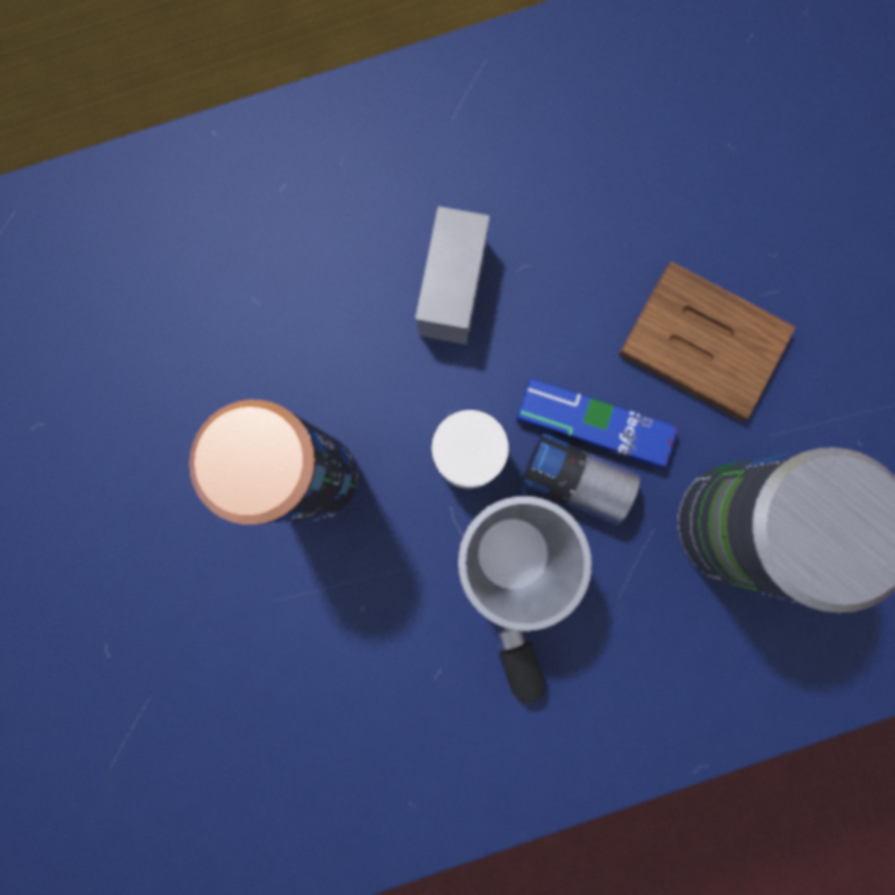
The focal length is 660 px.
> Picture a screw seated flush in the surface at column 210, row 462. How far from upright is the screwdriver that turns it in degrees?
0 degrees
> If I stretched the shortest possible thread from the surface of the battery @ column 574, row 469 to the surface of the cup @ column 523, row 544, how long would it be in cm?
1.1 cm
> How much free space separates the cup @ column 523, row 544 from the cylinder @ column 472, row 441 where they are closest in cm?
1.3 cm
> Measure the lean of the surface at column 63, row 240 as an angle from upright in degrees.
90 degrees
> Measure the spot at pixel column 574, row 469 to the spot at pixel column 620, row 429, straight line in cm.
4.5 cm
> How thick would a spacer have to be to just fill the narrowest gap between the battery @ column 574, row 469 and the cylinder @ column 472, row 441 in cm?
1.5 cm
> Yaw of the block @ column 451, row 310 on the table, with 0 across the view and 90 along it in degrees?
79 degrees
